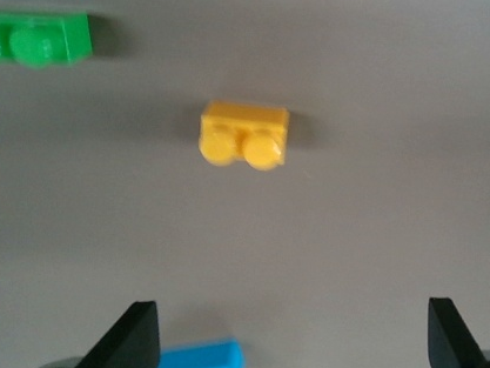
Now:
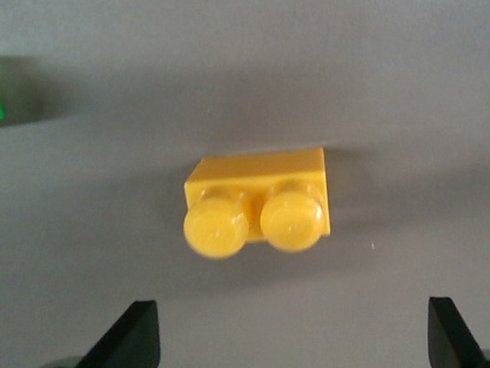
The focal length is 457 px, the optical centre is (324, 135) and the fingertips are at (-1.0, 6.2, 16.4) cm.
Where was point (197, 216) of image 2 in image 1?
[207, 139]
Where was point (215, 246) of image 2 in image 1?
[217, 159]
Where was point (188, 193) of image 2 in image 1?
[203, 122]
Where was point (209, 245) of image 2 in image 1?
[214, 157]
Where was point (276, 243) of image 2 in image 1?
[252, 164]
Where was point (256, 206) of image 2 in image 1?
[242, 139]
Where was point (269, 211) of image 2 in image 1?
[249, 144]
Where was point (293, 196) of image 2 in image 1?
[264, 138]
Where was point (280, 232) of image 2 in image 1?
[254, 157]
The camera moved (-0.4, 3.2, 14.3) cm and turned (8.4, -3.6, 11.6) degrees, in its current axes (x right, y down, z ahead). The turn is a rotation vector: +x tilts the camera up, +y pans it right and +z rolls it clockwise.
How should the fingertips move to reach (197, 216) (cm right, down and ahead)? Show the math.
In image 1: (207, 139)
Lens distortion: small
Corrected for the turn = (207, 139) rotated by (-8.4, 3.6, -11.6) degrees = (245, 226)
Disparity in x = 245 - 197 = 48 px
Pixels from centre = 245 - 324 = -79 px
Depth = (focal length × move right - pixels from centre × move ahead) / disparity = (457 × (-0.4) - (-79) × 14.3) / 48 = (-182.8 - (-1129.7)) / 48 = 946.9 / 48 = 19.7 cm
Right of the camera = (x - centre x) × depth / focal length = (197 - 324) × 19.7 / 457 = -5.5 cm
Down from the camera = (y - centre y) × depth / focal length = (216 - 135) × 19.7 / 457 = 3.5 cm
Offset = (right, down, depth) - fingertips = (-5.5, 3.5, 19.7) - (-1.0, 6.2, 16.4) = (-4.5, -2.7, 3.3) cm
Is that point where the fingertips would close? no
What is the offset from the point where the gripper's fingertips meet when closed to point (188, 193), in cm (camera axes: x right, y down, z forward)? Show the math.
In image 1: (203, 122)
Lens distortion: small
Corrected for the turn = (203, 122) rotated by (-8.4, 3.6, -11.6) degrees = (239, 210)
Disparity in x = 239 - 188 = 51 px
Pixels from centre = 239 - 324 = -85 px
Depth = (focal length × move right - pixels from centre × move ahead) / disparity = (457 × (-0.4) - (-85) × 14.3) / 51 = (-182.8 - (-1215.5)) / 51 = 1032.7 / 51 = 20.2 cm
Right of the camera = (x - centre x) × depth / focal length = (188 - 324) × 20.2 / 457 = -6.0 cm
Down from the camera = (y - centre y) × depth / focal length = (193 - 135) × 20.2 / 457 = 2.6 cm
Offset = (right, down, depth) - fingertips = (-6.0, 2.6, 20.2) - (-1.0, 6.2, 16.4) = (-5.0, -3.6, 3.8) cm
Is that point where the fingertips would close? no
